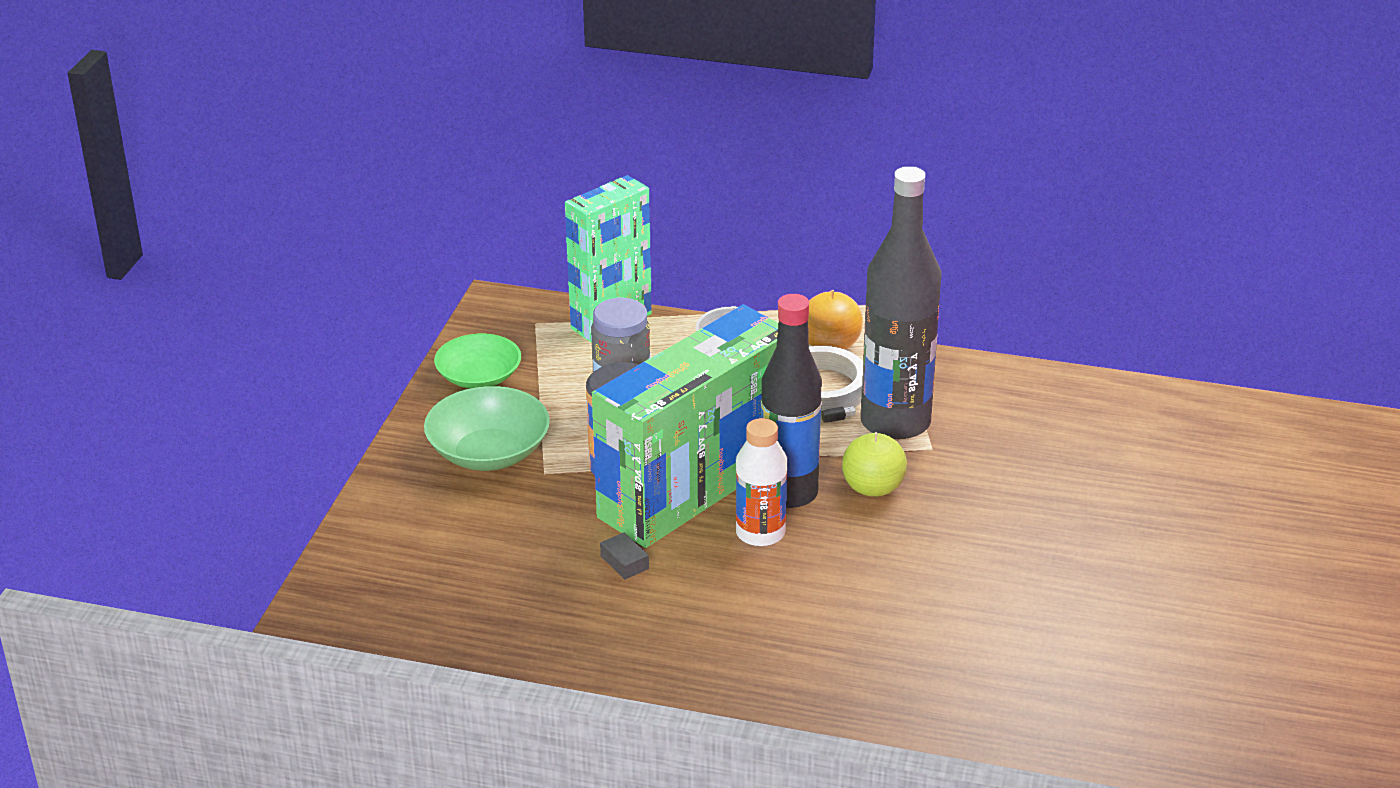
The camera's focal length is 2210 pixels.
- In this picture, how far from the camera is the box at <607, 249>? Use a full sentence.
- The distance from the camera to the box at <607, 249> is 2.44 meters.
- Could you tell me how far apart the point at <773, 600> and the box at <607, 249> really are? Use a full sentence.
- From the point at <773, 600> to the box at <607, 249> it is 0.50 meters.
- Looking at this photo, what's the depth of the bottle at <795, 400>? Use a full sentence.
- The camera sees the bottle at <795, 400> at a depth of 2.17 meters.
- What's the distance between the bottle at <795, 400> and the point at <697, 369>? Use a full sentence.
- The distance from the bottle at <795, 400> to the point at <697, 369> is 0.10 meters.
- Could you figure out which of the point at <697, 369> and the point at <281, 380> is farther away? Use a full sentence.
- From the camera's viewpoint, the farther of the point at <697, 369> and the point at <281, 380> is the point at <281, 380>.
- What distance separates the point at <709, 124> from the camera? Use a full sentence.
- The depth of the point at <709, 124> is 4.83 meters.
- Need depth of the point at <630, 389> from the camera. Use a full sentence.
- From the viewpoint of this photo, the point at <630, 389> is 2.15 meters away.
